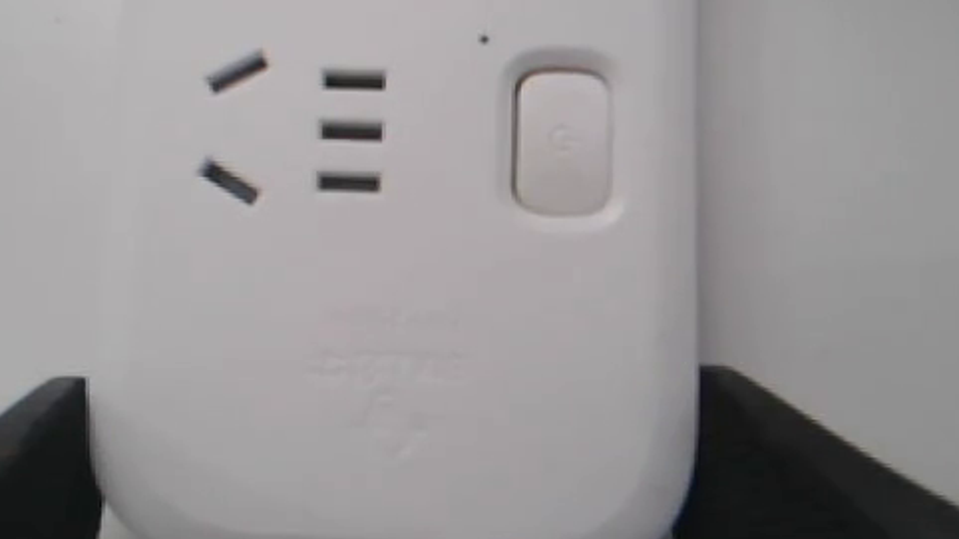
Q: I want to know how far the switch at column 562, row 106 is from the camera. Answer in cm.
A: About 11.4 centimeters
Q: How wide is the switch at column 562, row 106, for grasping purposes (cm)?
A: About 1.1 centimeters
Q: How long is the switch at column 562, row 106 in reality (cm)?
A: About 1.7 centimeters
